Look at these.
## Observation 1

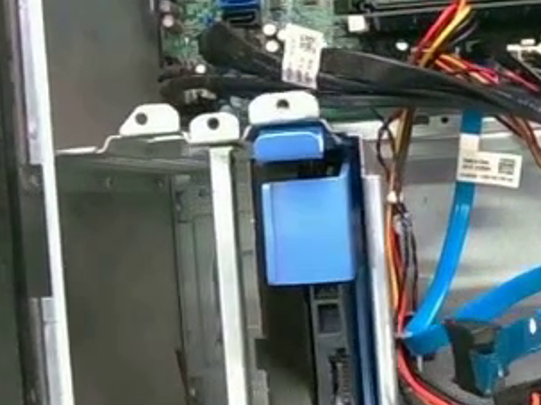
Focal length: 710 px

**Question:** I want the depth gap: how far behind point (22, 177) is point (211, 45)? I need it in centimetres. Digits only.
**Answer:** 9.7

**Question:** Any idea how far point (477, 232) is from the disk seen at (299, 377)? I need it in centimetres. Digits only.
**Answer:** 16.6

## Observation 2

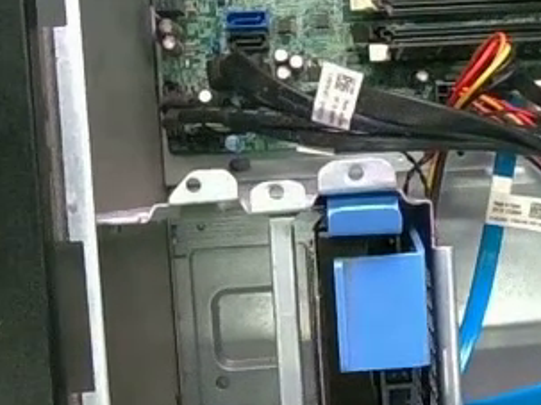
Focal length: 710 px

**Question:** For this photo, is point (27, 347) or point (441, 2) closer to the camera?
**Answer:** point (27, 347)

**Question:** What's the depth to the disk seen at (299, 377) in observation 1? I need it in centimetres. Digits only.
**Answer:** 18.4

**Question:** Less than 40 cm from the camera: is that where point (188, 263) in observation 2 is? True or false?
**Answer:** True

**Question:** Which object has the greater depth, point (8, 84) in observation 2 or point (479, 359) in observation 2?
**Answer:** point (479, 359) in observation 2

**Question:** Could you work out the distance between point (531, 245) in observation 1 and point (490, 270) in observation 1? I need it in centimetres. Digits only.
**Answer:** 2.2

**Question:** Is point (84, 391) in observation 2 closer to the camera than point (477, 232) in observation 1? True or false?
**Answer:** True

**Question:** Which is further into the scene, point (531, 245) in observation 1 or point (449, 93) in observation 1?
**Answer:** point (531, 245) in observation 1

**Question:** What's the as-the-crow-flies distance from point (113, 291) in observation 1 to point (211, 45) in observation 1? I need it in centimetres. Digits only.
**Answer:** 9.8

